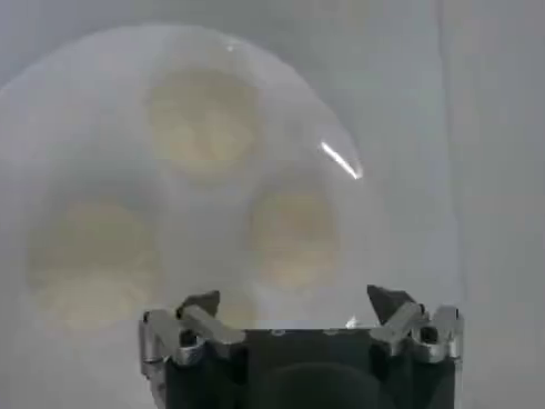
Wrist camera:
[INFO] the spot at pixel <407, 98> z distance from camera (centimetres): 40.1
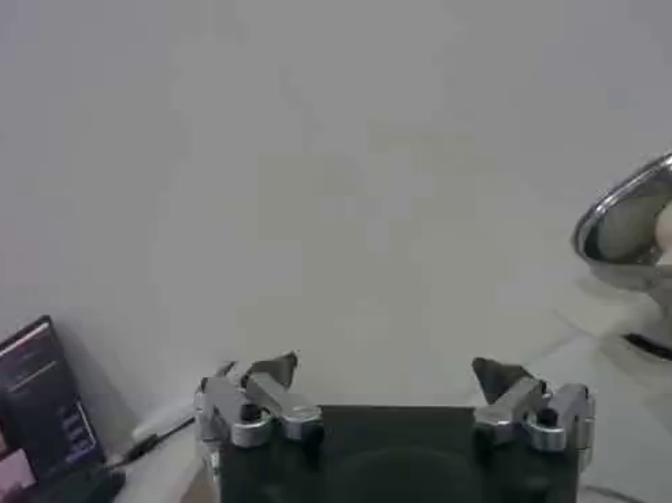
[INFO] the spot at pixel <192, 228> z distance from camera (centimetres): 70.7
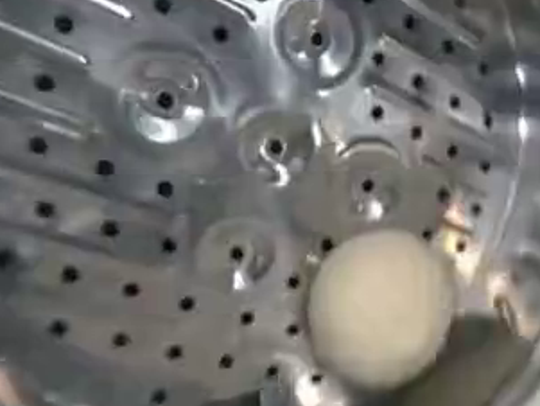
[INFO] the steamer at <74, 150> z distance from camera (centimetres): 25.1
